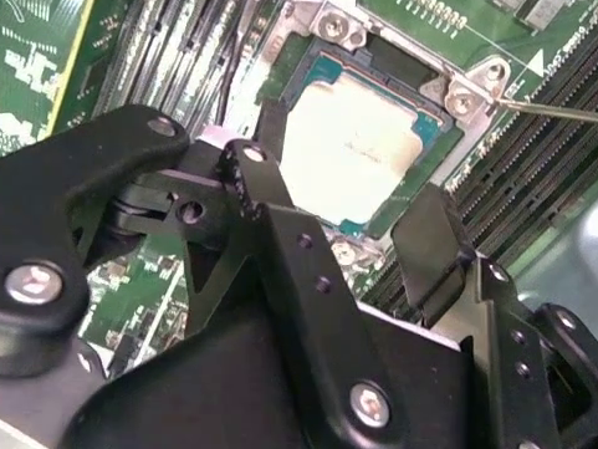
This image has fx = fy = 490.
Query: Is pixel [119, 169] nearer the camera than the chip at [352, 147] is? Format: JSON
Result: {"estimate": true}
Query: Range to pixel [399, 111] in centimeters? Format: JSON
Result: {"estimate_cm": 15.0}
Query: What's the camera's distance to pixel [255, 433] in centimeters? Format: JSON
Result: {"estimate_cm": 6.2}
